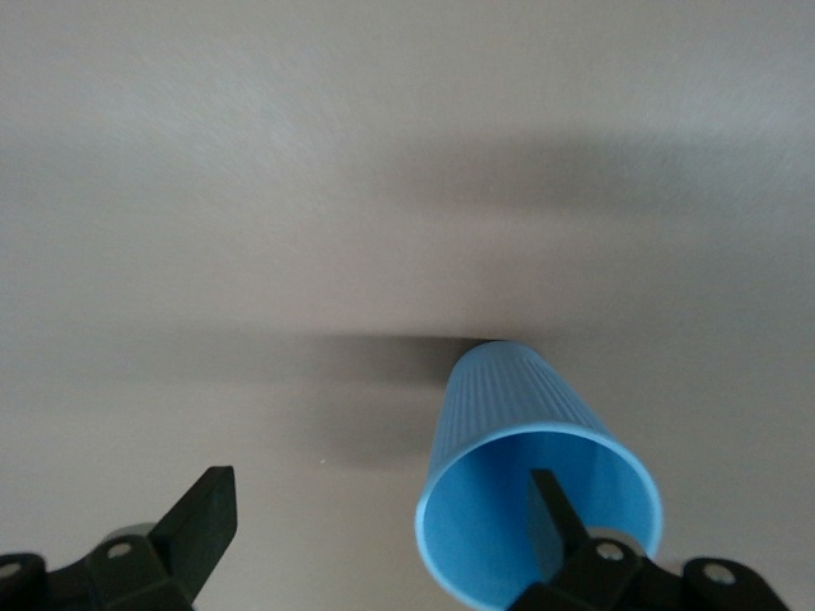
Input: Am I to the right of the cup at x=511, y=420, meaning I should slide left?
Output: No.
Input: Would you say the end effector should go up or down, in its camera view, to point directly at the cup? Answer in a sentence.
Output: For the jaws to point directly at the cup, the camera frame direction is up.
